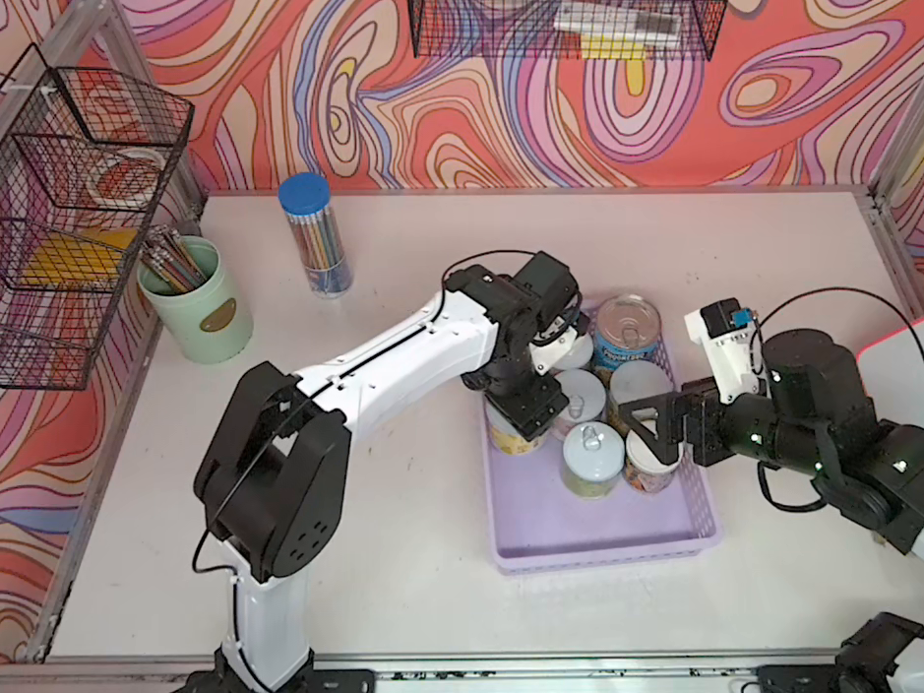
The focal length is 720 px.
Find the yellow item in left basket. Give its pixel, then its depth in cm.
(82, 256), 72.3 cm
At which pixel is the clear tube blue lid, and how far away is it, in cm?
(305, 201), 94.4 cm
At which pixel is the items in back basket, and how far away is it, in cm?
(607, 31), 92.2 cm
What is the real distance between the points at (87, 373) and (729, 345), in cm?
60.2
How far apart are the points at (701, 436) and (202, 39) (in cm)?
87.0
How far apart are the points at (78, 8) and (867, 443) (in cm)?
102.6
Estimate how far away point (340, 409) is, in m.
0.501
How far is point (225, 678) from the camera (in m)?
0.653
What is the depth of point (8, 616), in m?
0.808
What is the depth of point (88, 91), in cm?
95.3
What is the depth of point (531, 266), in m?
0.729
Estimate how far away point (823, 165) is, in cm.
124.5
